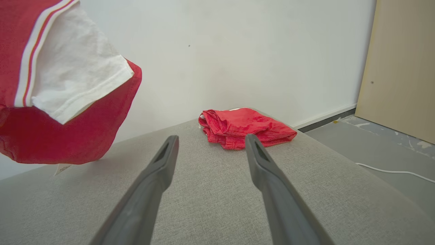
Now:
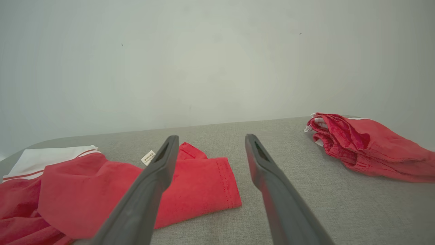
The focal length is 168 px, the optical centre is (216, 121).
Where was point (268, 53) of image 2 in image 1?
[166, 65]
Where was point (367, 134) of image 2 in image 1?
[226, 120]
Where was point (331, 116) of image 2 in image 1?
[208, 111]
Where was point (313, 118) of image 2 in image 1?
[200, 116]
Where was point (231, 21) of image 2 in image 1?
[123, 39]
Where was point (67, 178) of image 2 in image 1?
out of view
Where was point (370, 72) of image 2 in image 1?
[252, 71]
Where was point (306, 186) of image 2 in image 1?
[191, 171]
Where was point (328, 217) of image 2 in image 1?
[203, 190]
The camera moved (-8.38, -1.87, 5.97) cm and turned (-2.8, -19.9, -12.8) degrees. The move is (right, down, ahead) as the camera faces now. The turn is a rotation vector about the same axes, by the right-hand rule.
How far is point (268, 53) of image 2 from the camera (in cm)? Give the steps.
Match in image 1: (166, 65)
Lens distortion: small
Corrected for the turn = (166, 65) rotated by (2.8, 19.9, 12.8) degrees = (239, 54)
Disparity in x = 239 - 268 = -29 px
Pixels from centre = 239 - 216 = 23 px
Depth = (focal length · move right - pixels from centre · move ahead) / disparity = (168 · (-8.38) - 23 · 5.97) / (-29) = (-1407.84 - 137.31) / (-29) = -1545.15 / (-29) = 53.3 cm
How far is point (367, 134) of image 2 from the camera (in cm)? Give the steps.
Match in image 1: (226, 120)
Lens distortion: too large to triangulate
Estimated depth ≈ 22.1 cm
